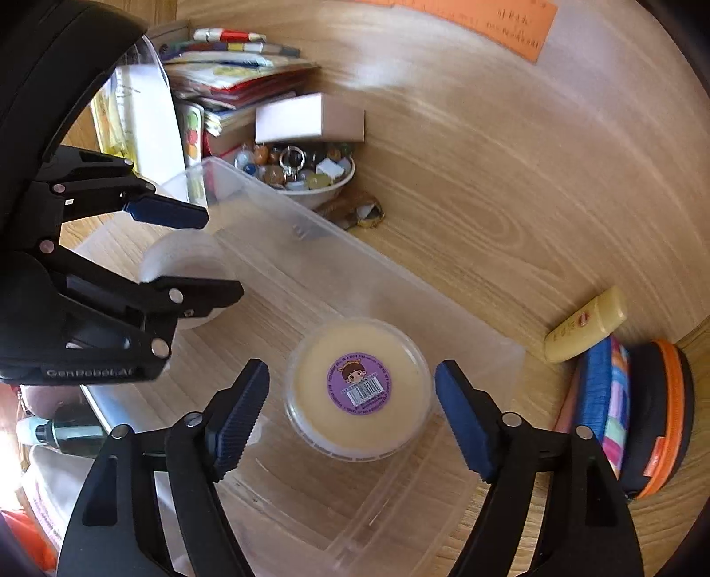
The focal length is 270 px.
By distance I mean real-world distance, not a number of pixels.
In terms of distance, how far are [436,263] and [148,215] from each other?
250mm

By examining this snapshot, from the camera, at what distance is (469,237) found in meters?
0.249

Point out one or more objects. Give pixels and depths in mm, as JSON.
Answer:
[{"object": "yellow tub", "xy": [359, 389], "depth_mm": 117}]

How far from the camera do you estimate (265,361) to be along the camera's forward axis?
0.589 feet

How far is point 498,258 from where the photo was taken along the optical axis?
0.802 ft

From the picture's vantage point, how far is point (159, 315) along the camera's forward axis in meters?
0.089

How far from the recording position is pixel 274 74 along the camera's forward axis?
16.6 centimetres

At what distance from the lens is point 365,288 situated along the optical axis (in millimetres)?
170

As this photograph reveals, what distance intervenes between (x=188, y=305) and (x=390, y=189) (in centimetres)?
22.0

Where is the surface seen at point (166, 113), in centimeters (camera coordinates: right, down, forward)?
(-16.3, -16.1, 16.0)

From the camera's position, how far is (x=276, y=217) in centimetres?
17.7

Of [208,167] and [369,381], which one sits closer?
[369,381]

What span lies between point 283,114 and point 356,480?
0.271m

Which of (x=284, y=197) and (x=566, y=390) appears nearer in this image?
(x=284, y=197)

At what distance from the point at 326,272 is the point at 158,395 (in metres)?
0.149

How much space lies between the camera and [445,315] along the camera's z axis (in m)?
0.145

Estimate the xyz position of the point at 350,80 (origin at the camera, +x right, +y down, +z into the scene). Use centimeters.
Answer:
(-0.1, -20.0, 19.7)

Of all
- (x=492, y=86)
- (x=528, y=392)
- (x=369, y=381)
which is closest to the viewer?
(x=369, y=381)
